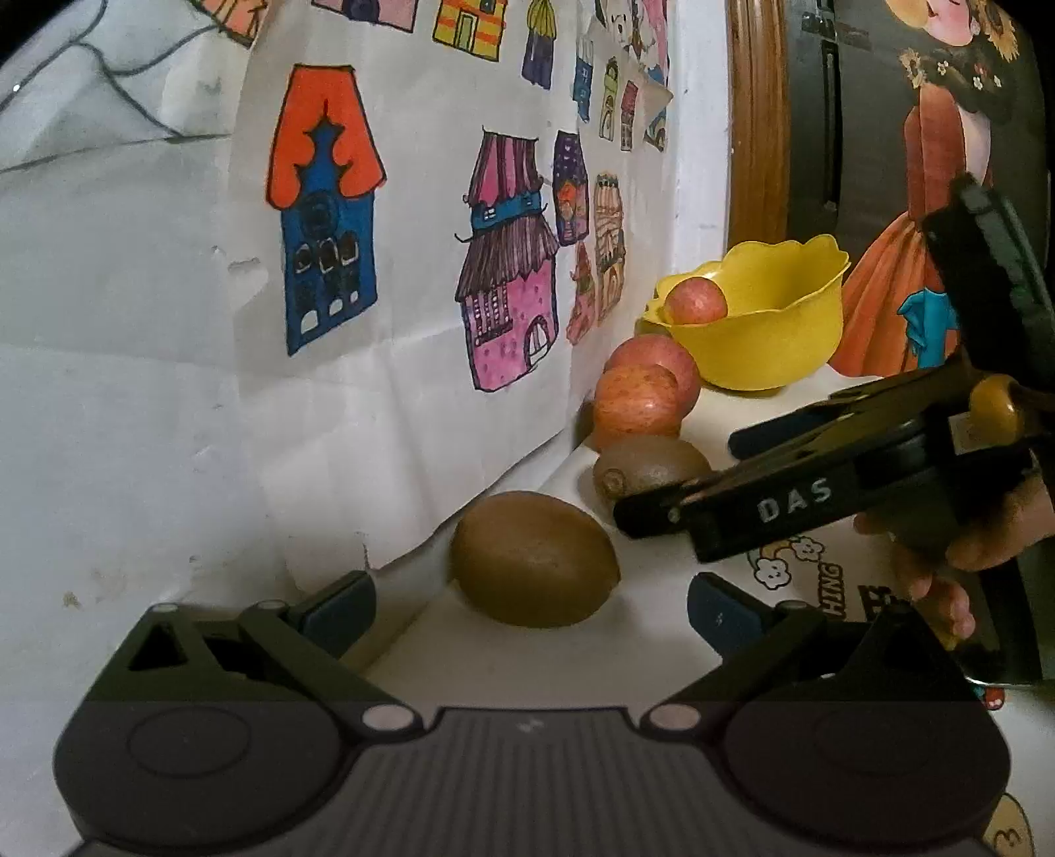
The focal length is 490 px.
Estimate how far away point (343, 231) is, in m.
0.119
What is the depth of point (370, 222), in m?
0.126
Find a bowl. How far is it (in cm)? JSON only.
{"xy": [782, 328], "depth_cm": 35.0}
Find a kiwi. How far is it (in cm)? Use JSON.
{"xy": [533, 560], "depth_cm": 17.2}
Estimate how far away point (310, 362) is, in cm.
12.0
